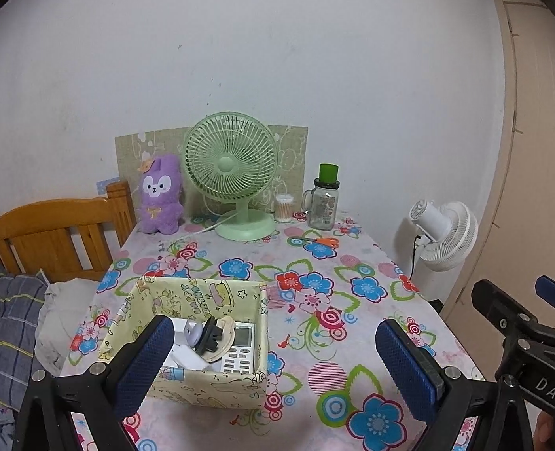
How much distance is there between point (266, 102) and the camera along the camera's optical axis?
654 mm

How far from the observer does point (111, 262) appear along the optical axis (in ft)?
2.410

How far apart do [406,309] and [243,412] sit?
0.358 meters

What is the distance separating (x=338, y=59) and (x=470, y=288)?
4.418 ft

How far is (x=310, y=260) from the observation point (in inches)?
22.32

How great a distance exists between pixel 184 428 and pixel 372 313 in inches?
14.58

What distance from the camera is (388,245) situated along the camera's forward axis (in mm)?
977

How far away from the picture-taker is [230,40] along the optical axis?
0.542 metres

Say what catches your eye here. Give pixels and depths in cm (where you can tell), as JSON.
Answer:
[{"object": "cotton-swab jar", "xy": [285, 207], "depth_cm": 72.9}, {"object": "flowered tablecloth", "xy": [350, 300], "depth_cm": 44.3}, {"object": "green desk fan", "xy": [233, 177], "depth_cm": 51.9}, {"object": "white remote control", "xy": [240, 352], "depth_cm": 30.0}, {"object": "wooden bedhead", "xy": [53, 236]}, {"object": "purple plush toy", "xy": [162, 201], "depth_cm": 61.7}]

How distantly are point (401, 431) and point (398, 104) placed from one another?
2.970ft

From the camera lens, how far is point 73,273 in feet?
2.310

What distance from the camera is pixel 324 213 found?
686mm

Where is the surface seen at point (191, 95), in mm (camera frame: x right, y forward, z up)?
(-244, 600, 381)

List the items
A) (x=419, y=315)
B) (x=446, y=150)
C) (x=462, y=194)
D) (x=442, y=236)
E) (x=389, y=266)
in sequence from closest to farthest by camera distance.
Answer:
(x=419, y=315) < (x=389, y=266) < (x=442, y=236) < (x=446, y=150) < (x=462, y=194)

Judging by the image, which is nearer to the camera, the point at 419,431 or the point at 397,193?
the point at 419,431

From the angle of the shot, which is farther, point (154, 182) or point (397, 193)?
point (397, 193)

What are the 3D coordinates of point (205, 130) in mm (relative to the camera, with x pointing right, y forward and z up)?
(-153, 479, 207)

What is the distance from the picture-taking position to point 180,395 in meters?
0.221
